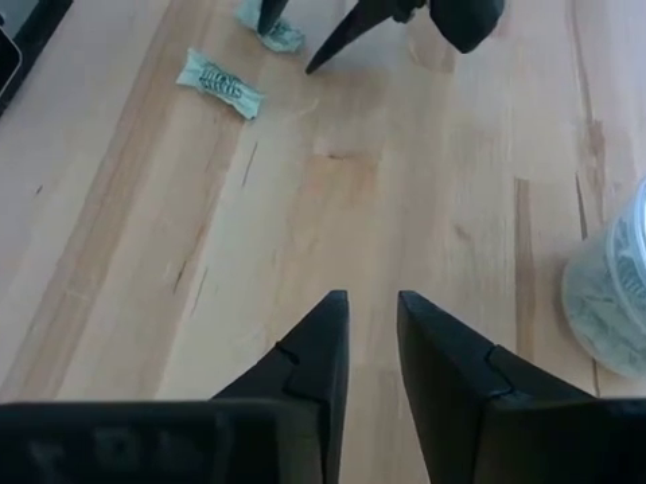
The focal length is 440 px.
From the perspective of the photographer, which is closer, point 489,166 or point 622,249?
point 622,249

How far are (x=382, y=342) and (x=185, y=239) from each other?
12.0cm

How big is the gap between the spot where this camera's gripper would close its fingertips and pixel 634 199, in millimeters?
143

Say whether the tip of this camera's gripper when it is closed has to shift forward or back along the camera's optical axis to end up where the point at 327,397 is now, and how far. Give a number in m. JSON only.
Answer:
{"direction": "back", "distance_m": 0.047}

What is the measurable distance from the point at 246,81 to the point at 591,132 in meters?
0.240

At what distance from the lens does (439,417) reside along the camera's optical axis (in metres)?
0.076

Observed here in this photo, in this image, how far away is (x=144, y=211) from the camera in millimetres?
248

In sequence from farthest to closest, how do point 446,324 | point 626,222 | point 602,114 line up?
point 602,114 → point 626,222 → point 446,324

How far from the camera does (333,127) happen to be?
0.925ft

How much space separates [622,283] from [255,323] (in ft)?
0.561

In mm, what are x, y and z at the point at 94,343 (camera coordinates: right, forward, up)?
(-111, 218, -49)

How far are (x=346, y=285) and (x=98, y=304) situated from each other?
0.415 feet

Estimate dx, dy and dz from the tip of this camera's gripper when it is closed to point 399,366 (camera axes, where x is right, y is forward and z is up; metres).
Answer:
(0.024, 0.115, -0.046)

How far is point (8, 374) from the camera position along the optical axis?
209 mm

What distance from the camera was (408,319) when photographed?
0.092 m

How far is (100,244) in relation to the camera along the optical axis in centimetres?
23.9

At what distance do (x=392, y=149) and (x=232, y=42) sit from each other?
0.136 metres

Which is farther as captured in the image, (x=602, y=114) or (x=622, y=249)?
(x=602, y=114)

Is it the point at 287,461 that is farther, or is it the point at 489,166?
the point at 489,166

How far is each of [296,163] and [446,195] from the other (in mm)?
94

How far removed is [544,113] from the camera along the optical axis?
0.302 metres

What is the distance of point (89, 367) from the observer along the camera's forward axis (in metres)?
0.213

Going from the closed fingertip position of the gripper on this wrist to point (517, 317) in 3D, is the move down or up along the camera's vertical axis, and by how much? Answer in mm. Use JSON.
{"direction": "down", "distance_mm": 24}

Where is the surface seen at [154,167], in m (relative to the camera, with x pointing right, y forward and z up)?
(-0.098, 0.260, 0.044)

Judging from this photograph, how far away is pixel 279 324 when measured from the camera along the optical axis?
0.228 m

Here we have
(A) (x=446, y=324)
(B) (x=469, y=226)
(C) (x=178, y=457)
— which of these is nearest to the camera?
(C) (x=178, y=457)

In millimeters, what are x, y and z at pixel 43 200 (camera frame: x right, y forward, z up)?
(-153, 246, 23)
